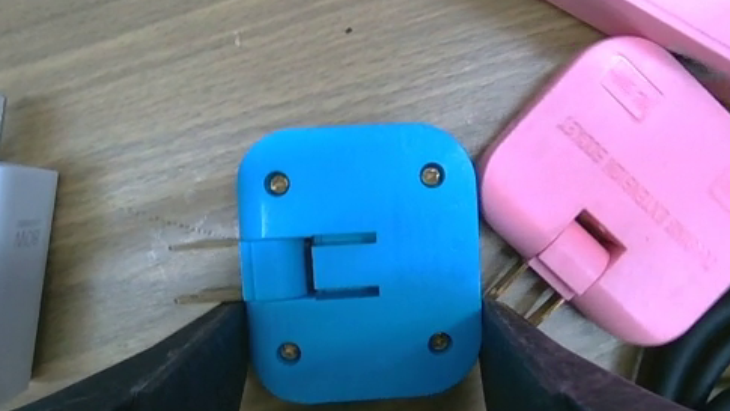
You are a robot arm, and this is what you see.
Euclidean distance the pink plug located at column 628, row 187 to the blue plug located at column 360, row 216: 63 mm
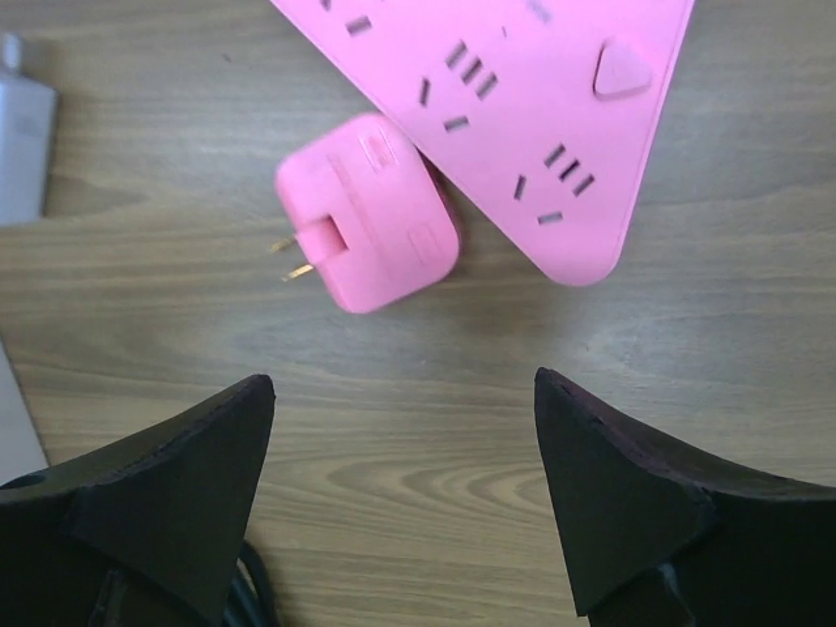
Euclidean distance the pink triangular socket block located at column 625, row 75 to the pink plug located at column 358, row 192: 94 mm
